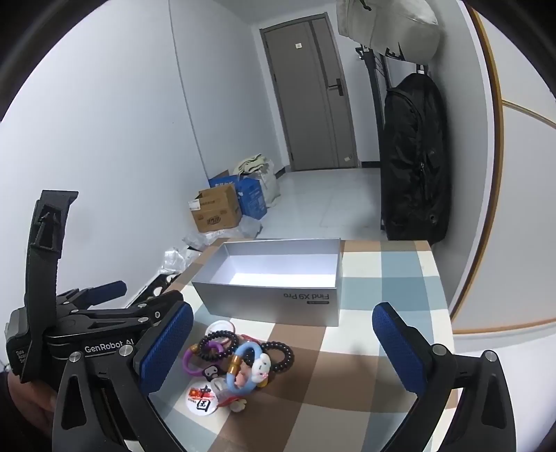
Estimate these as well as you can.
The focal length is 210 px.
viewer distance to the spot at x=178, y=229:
1198mm
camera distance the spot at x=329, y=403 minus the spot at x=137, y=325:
53mm
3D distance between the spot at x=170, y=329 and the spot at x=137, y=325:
48mm
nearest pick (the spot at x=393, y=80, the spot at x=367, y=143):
the spot at x=393, y=80
